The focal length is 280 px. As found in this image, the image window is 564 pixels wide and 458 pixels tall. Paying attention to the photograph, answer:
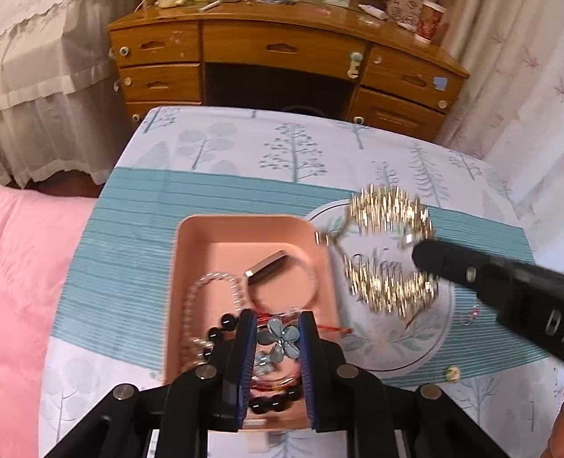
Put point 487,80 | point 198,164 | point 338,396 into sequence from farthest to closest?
point 487,80
point 198,164
point 338,396

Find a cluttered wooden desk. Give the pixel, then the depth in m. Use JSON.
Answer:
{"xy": [285, 52], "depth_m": 0.702}

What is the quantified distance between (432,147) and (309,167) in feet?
0.847

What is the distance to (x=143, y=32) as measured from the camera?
2.060 ft

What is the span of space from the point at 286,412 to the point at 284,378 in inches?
1.18

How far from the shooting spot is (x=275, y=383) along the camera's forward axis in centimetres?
19.6

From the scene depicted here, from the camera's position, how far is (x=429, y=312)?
256 millimetres

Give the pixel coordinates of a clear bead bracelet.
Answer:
(195, 303)

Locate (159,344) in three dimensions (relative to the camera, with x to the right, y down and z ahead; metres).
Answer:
(-0.109, 0.102, 0.211)

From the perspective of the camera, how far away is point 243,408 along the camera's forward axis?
68mm

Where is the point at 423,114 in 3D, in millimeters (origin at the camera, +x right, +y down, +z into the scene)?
(483, -398, 801)

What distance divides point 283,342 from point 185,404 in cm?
7.0

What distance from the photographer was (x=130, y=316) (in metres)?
0.221

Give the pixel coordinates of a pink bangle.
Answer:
(281, 283)

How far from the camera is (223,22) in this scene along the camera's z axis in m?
0.626

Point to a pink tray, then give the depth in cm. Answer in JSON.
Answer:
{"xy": [195, 249], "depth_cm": 25.7}

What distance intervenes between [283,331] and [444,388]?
0.216 m

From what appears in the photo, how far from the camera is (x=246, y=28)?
2.112ft

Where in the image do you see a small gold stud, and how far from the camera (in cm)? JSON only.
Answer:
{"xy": [453, 372], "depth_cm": 21.6}

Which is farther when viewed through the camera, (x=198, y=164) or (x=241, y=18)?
(x=241, y=18)

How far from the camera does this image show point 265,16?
60.4cm

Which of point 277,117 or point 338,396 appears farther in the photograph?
point 277,117
